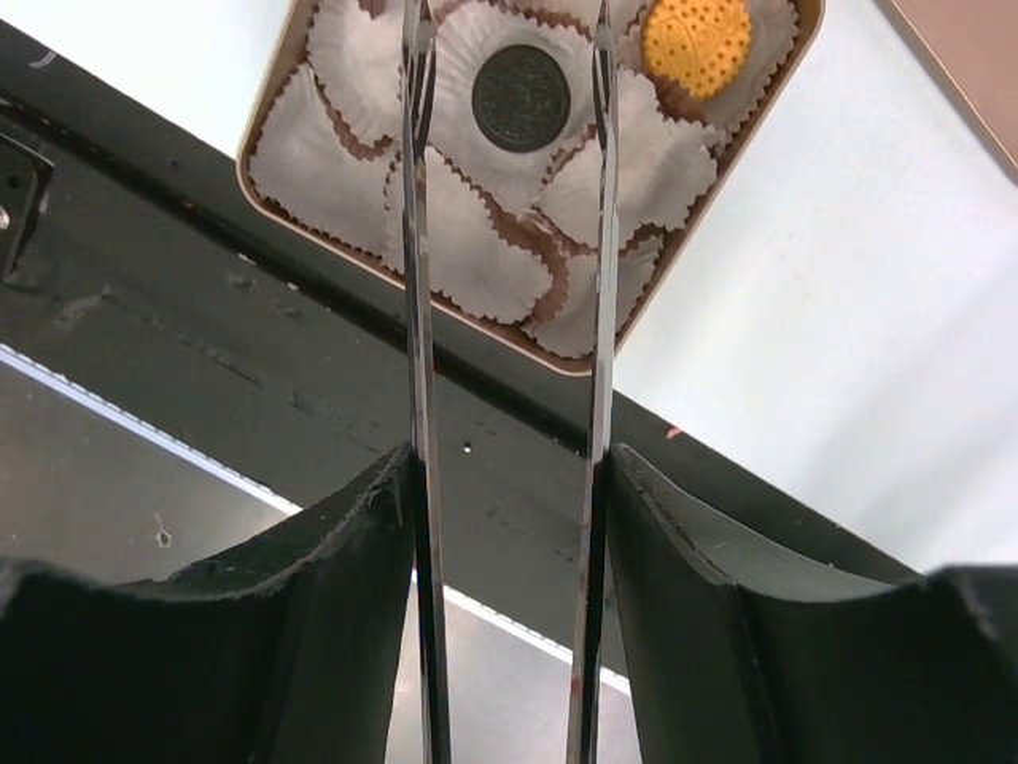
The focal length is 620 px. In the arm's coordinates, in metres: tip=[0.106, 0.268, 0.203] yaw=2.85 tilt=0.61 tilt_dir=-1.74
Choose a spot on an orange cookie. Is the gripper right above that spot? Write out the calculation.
Orange cookie: at (697, 40)
Spot straight below the gripper: (542, 328)
Offset right in the picture ≈ 0.066 m
Offset up in the picture ≈ 0.127 m
Picture right, in the arm's axes = (cos(yaw), sin(yaw)) = (cos(2.85), sin(2.85)) = (-0.958, 0.287)
Picture up, in the arm's axes = (-sin(yaw), cos(yaw)) = (-0.287, -0.958)
Move = offset right * picture right + offset up * picture up = 0.066 * (-0.958, 0.287) + 0.127 * (-0.287, -0.958) = (-0.100, -0.103) m
New position = tip + move = (0.106, 0.268) + (-0.100, -0.103) = (0.006, 0.165) m
Length of the move = sqrt((-0.100)^2 + (-0.103)^2) = 0.144 m
Lined up (within 0.02 m)? 0.144 >= 0.02, so no
